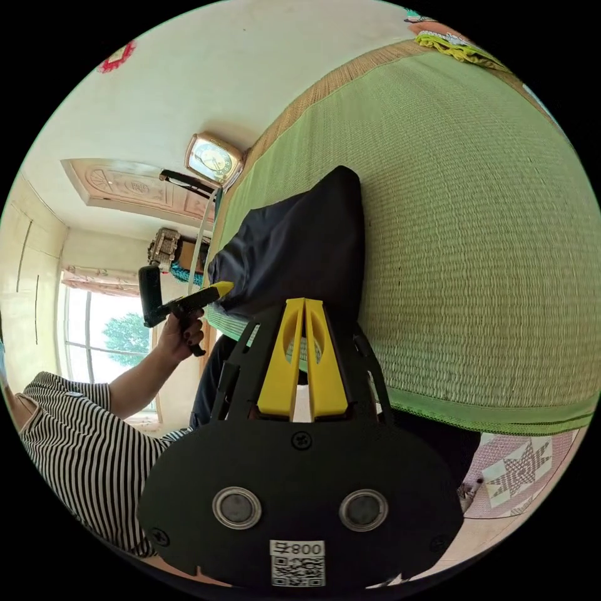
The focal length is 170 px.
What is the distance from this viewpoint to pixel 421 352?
5.27 inches

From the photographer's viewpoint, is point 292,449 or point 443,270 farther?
point 443,270

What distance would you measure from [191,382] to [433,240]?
3867mm

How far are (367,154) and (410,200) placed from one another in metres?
0.125

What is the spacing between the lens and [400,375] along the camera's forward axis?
14.4cm

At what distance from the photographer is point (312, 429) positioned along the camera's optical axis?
4.8cm

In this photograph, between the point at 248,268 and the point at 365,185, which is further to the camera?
the point at 248,268

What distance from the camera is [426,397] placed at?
0.121 metres

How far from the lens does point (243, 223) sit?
475 millimetres

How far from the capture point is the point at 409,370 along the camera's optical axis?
139 mm

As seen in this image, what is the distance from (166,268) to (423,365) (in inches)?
112.54

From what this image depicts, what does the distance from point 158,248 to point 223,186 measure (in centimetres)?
151.8

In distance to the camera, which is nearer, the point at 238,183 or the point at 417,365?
the point at 417,365

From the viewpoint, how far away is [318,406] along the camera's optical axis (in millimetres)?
60

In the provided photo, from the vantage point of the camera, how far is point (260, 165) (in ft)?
1.829

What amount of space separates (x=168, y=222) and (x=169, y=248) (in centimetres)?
34.0

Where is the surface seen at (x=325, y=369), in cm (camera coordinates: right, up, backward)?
(1.0, -2.8, -7.4)

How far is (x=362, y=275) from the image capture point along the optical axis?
0.190 metres

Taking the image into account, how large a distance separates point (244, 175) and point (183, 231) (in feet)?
6.041

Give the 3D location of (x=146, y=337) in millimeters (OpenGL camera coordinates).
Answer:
(-2819, -566, -2404)

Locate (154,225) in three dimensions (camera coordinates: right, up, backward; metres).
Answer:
(-1.991, 1.087, -1.718)

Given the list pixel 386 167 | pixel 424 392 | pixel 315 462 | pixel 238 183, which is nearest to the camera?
pixel 315 462

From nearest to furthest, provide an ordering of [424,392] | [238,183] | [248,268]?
[424,392] → [248,268] → [238,183]
